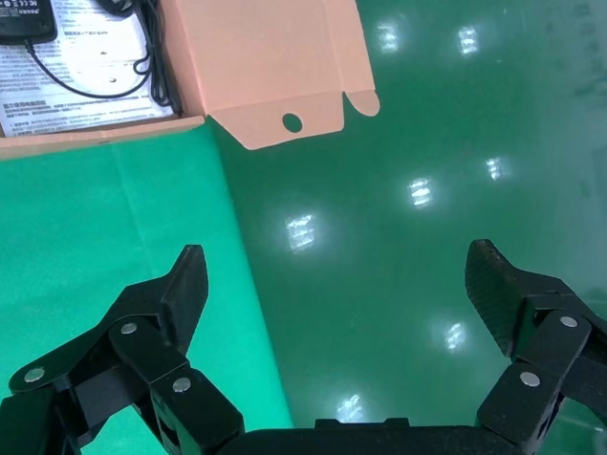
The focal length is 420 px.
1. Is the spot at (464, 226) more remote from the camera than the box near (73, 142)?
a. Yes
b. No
a.
